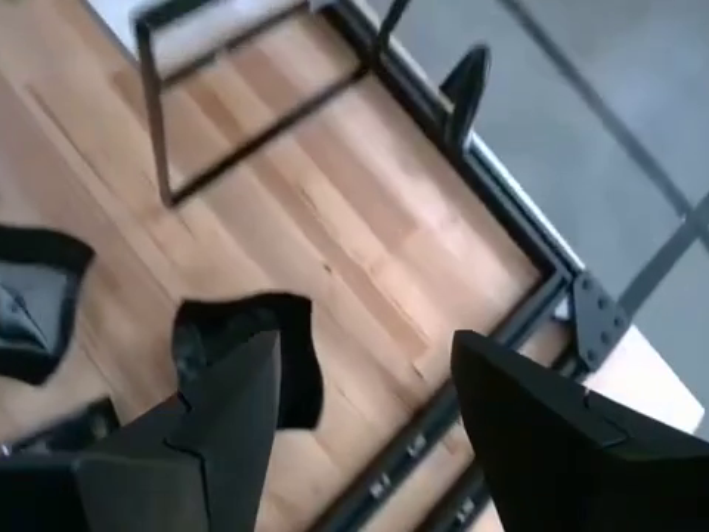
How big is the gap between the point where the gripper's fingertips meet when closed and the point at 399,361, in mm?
254

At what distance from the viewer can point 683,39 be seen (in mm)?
1966

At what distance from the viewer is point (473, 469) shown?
13.35 inches

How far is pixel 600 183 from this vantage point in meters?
1.62

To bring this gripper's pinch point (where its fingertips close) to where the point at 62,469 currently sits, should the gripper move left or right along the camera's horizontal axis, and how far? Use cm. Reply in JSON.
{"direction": "left", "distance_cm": 2.5}

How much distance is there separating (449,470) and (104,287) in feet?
0.89

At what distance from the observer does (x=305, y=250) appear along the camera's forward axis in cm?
35.4

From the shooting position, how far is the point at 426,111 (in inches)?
15.96

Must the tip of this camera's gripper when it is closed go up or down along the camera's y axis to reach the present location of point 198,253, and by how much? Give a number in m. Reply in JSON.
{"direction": "up", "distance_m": 0.027}

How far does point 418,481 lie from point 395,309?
0.400ft

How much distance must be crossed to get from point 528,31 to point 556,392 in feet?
6.23

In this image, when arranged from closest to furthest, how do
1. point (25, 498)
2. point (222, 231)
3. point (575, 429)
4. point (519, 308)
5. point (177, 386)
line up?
1. point (25, 498)
2. point (575, 429)
3. point (177, 386)
4. point (222, 231)
5. point (519, 308)

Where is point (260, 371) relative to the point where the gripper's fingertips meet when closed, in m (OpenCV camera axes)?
(-0.021, 0.000, -0.026)

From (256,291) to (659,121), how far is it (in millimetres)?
1959

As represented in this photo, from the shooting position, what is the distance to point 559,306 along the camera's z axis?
0.40 metres

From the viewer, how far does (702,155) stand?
1830 millimetres

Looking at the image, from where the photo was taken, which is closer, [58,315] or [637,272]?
[58,315]

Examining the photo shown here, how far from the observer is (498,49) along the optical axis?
5.287ft

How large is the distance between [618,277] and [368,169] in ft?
4.66

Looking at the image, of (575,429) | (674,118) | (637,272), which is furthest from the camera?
(674,118)

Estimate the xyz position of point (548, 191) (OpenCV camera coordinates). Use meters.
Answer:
(0.606, -0.234, 1.533)

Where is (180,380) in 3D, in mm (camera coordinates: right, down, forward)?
(-113, 74, 303)

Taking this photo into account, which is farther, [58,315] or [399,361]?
[399,361]

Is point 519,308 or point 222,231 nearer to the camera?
point 222,231

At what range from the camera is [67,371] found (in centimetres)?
28.4

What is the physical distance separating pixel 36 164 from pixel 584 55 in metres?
1.91

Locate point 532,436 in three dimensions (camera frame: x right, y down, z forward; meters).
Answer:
(0.027, 0.026, 0.074)
